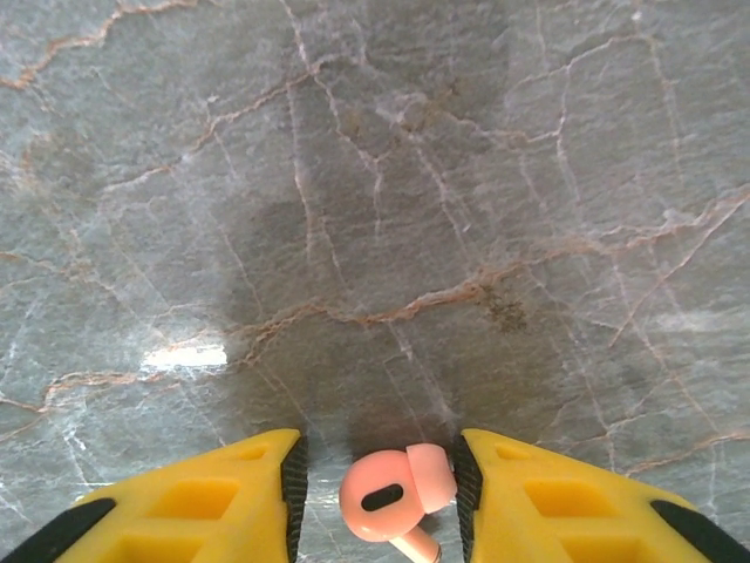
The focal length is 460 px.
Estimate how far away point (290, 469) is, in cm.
7.9
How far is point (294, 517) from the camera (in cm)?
8.4
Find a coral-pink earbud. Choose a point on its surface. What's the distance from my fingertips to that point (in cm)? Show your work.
Where the fingertips would meet: at (381, 450), depth: about 9.3 cm
Coral-pink earbud: at (393, 499), depth: about 8.5 cm
Ahead = object depth - fingertip depth = 8.5 - 9.3 = -0.8 cm
Right of the fingertips: about 0.2 cm
Down from the fingertips: about 0.6 cm
Total distance = sqrt(ahead^2 + right^2 + down^2) = sqrt((-0.8)^2 + 0.2^2 + 0.6^2) = 1.0 cm
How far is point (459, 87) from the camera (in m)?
0.067
